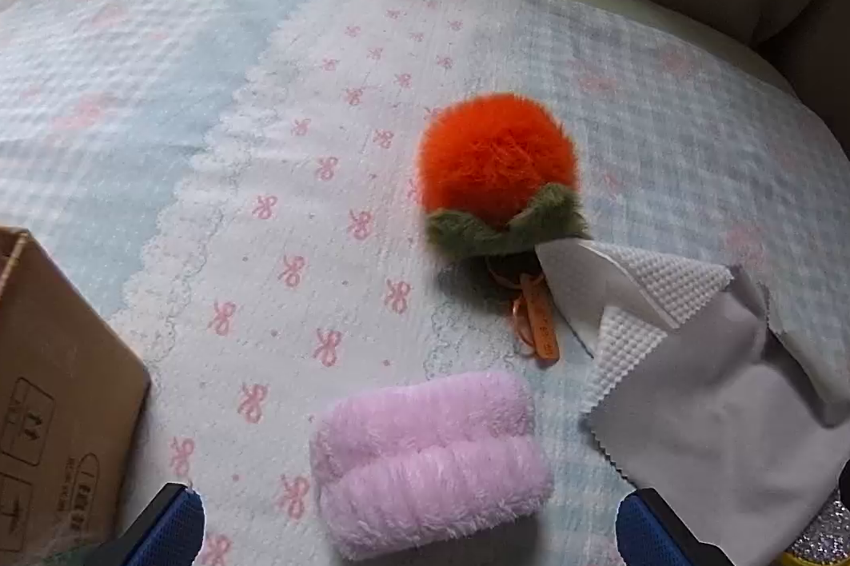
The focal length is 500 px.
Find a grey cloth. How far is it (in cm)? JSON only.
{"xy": [729, 421], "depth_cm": 19.1}
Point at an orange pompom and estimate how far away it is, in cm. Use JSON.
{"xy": [489, 151], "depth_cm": 18.4}
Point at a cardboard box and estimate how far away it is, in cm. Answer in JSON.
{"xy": [45, 411], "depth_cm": 11.3}
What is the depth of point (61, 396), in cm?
12.1
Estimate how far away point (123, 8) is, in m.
0.316
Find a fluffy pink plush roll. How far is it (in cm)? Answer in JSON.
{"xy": [418, 465], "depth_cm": 13.7}
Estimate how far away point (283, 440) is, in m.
0.180
